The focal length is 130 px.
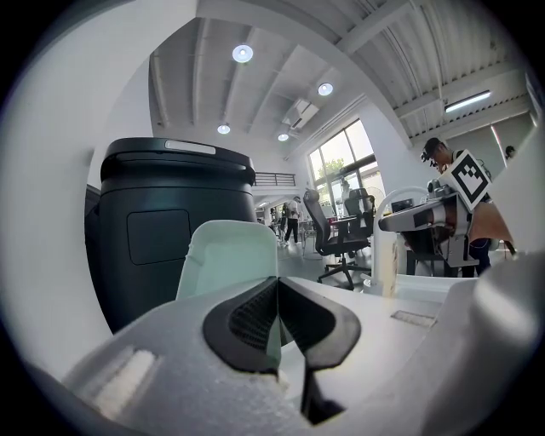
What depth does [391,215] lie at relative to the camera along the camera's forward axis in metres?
0.164

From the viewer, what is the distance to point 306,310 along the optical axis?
2.73 inches

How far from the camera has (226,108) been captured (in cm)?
386.9

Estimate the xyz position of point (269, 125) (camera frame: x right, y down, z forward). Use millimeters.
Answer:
(-213, -4121, 5275)

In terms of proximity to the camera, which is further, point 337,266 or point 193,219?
point 337,266

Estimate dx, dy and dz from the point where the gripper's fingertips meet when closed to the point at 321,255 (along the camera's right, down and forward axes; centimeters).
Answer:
(53.2, 41.5, 126.7)

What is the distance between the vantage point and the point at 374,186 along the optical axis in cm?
379.5

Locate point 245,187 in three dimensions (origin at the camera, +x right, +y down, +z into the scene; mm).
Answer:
(-105, -97, 460)

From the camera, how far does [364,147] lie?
3.795 metres

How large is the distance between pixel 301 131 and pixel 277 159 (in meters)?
1.848

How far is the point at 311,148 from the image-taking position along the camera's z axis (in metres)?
5.845

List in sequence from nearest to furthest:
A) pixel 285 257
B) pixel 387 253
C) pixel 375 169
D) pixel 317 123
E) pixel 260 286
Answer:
pixel 260 286, pixel 387 253, pixel 285 257, pixel 375 169, pixel 317 123

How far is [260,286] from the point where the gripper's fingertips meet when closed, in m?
0.029

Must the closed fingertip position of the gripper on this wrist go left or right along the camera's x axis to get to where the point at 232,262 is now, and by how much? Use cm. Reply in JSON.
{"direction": "left", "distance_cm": 5.0}

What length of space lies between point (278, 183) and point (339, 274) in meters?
5.516

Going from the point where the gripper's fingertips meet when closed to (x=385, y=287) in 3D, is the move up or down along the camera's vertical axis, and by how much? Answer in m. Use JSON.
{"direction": "down", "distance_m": 0.158}

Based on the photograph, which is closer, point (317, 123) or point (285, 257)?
point (285, 257)

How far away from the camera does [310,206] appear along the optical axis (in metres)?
1.416

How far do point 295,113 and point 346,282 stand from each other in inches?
220.99

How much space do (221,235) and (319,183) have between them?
6.384 m

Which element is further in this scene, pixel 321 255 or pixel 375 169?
pixel 375 169

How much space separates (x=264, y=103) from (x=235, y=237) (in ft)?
18.665

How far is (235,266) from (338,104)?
18.797 feet

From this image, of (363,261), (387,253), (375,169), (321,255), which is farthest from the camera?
(375,169)

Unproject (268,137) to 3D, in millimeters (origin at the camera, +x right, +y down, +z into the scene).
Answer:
(-273, -3857, 5890)

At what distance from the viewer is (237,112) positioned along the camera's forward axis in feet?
14.151

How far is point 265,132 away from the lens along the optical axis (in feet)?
18.663
